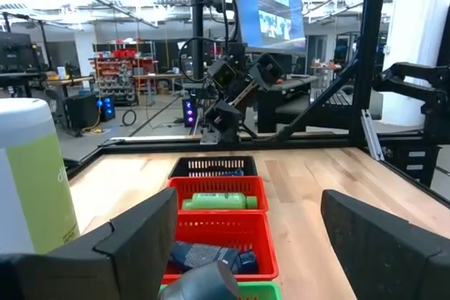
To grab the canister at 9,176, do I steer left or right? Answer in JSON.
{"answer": "left"}
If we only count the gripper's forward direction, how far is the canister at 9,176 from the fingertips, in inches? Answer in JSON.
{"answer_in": 4.1}
